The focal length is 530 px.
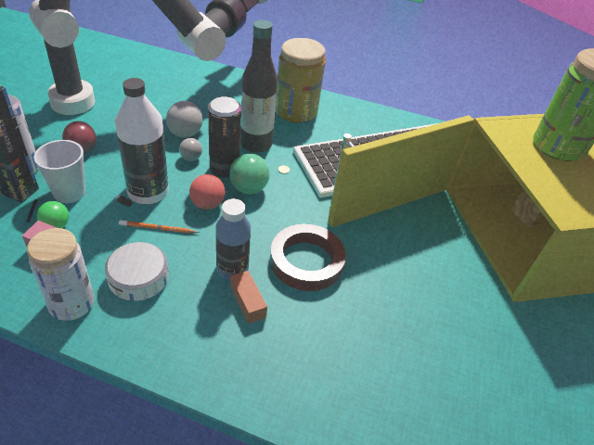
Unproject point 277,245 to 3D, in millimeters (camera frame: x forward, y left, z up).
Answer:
(788, 28, -34)

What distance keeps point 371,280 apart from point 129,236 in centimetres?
37.2

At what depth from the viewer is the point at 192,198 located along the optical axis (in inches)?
32.73

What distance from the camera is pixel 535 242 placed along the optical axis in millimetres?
870

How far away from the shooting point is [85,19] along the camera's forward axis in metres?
2.544

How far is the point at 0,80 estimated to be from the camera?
1.061 metres

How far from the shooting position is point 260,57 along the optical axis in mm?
853

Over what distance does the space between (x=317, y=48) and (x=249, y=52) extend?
5.160 ft

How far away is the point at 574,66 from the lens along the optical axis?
2.383 ft

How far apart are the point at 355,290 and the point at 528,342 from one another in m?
0.240

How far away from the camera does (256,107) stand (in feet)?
2.965

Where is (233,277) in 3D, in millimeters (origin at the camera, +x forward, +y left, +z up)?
(734, 88, -77)

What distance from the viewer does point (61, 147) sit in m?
0.826

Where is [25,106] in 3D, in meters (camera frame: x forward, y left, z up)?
(1.007, 0.531, 0.228)

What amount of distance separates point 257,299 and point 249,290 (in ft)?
0.062

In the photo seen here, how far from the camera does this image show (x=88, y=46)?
1185 millimetres

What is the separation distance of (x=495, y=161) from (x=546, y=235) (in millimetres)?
144

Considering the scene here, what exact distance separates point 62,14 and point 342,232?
59.5 centimetres

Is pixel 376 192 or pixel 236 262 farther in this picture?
pixel 376 192
